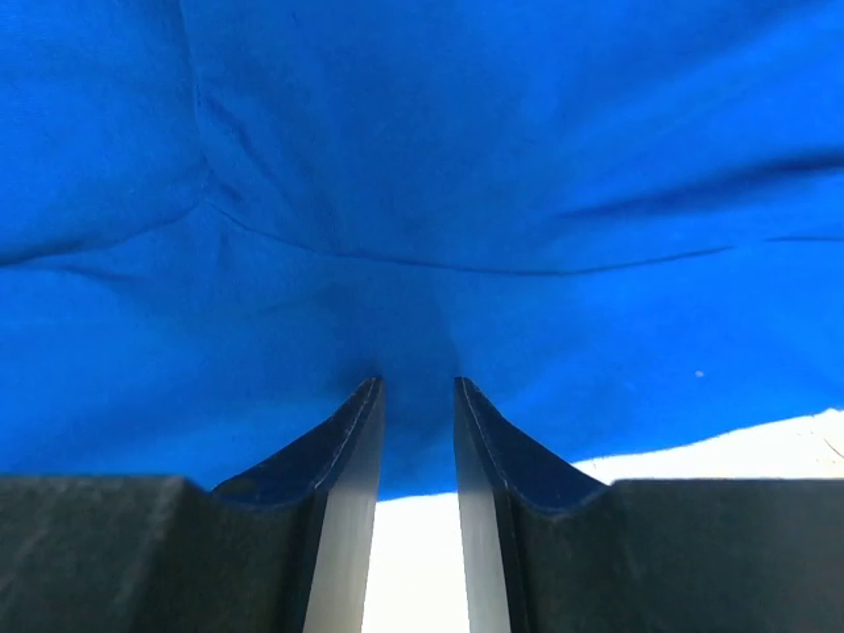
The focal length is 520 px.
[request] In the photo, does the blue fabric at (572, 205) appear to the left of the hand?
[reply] no
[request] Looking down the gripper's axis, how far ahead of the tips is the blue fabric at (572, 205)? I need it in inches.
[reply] 1.0 inches
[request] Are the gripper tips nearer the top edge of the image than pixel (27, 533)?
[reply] yes
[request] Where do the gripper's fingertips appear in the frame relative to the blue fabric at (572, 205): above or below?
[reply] below
